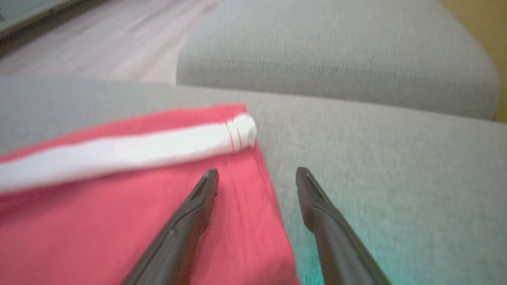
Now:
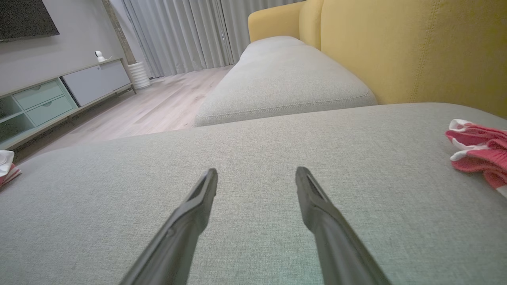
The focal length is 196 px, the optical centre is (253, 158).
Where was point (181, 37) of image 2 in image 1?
out of view
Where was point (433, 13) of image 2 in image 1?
out of view
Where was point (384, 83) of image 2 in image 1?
out of view
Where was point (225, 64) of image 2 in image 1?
out of view
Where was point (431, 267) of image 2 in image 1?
out of view
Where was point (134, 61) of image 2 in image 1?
out of view
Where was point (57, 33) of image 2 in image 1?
out of view
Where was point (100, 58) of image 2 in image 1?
out of view
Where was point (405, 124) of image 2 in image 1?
out of view
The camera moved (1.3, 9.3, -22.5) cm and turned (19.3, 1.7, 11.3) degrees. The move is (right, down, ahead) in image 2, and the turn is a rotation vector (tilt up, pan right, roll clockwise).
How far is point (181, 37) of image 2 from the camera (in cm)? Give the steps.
Same point in image 1: out of view, so can't triangulate
Estimated depth ≈ 325.2 cm
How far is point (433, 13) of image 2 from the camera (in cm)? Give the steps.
Same point in image 1: out of view, so can't triangulate
Estimated depth ≈ 37.2 cm
